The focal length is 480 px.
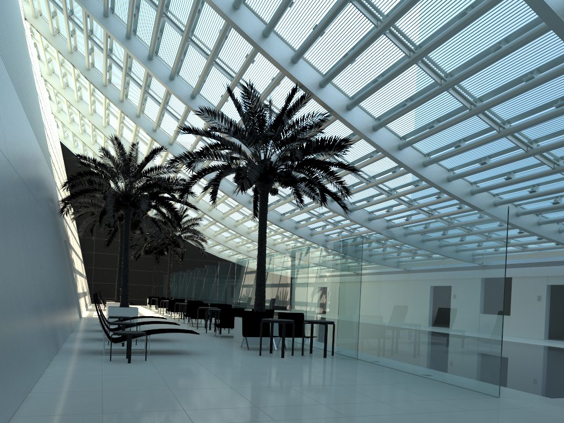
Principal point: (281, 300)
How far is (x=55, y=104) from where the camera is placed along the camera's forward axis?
3126 cm

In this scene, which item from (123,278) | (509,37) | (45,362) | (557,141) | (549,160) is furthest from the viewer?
(123,278)

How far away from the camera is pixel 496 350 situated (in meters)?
6.71

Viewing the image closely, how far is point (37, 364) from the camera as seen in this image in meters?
6.57

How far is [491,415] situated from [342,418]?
6.04 ft

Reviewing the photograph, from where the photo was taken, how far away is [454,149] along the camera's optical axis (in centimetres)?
1291

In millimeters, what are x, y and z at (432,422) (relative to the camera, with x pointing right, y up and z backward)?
(1602, -1290, -5105)

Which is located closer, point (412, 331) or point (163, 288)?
point (412, 331)

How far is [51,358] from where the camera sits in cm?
816

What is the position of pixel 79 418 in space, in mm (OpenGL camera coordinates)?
(-1942, -1132, -4606)

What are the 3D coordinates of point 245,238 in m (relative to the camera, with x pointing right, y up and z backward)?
(-2.63, 4.52, -34.96)

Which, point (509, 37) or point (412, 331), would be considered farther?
point (509, 37)

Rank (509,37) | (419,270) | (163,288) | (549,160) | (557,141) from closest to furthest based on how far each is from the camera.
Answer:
(419,270) → (509,37) → (557,141) → (549,160) → (163,288)

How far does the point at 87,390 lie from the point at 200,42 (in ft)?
42.3

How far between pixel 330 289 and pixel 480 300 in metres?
4.96

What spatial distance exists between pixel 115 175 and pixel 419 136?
34.9 ft

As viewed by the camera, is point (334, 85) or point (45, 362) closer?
point (45, 362)

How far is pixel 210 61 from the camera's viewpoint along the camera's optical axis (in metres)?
14.9

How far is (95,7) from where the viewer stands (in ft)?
54.2

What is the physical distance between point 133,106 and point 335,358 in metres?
18.3

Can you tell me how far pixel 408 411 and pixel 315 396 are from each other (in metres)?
1.19

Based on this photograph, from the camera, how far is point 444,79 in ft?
35.4

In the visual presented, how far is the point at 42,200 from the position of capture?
12.4 meters
